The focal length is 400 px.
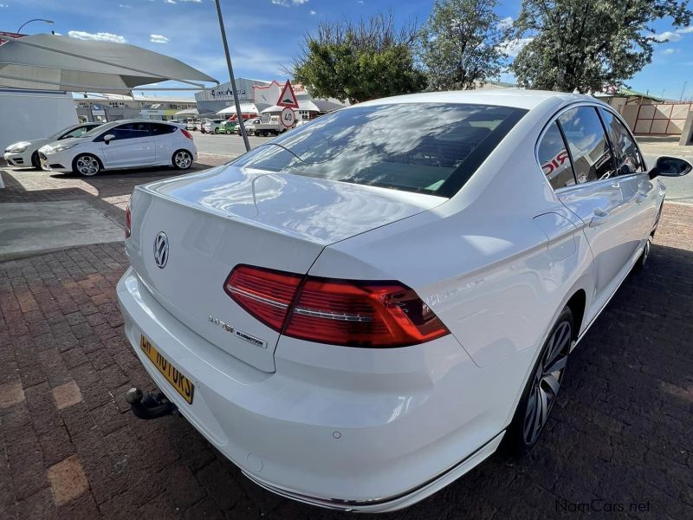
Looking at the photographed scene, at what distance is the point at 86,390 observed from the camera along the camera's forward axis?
7.84ft

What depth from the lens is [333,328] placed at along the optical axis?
1.14 m

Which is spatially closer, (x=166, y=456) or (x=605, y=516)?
(x=605, y=516)

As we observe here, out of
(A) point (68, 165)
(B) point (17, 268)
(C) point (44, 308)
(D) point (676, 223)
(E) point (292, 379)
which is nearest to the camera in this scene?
(E) point (292, 379)

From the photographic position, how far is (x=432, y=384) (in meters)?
1.18

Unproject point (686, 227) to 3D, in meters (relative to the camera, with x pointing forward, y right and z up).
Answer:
(5.98, 5.12, 0.49)

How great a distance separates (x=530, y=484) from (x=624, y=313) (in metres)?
2.28

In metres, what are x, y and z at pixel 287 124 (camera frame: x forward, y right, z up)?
(8.57, -1.28, 2.93)

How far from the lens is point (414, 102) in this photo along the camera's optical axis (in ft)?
7.68

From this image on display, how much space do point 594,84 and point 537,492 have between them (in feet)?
89.4

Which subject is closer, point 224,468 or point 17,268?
point 224,468

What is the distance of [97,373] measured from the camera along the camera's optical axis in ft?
8.33

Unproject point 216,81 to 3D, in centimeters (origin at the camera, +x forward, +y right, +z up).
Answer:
(1125, -369, 504)

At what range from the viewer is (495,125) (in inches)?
74.0

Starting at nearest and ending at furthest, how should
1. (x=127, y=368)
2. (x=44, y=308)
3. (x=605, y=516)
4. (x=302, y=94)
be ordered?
(x=605, y=516), (x=127, y=368), (x=44, y=308), (x=302, y=94)

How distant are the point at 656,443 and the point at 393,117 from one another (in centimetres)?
217

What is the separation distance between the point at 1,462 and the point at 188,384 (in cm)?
127

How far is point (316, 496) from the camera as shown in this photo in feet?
3.97

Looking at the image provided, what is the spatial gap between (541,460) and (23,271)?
502 centimetres

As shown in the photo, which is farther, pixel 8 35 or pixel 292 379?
pixel 8 35

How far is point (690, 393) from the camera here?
238 cm

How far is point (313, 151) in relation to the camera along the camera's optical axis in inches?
86.2

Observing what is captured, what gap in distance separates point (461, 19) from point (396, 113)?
27341 mm
